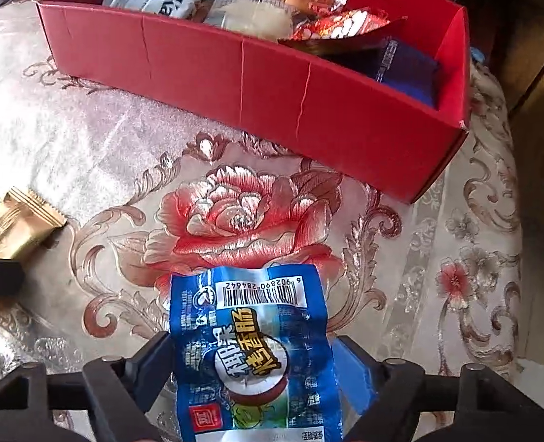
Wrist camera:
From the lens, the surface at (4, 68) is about 9.5 inches away.
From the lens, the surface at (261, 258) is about 7.2 inches away.
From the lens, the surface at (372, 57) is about 9.0 inches away.
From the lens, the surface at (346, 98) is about 6.6 inches away.
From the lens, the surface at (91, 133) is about 8.3 inches away.
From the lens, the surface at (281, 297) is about 5.7 inches away.
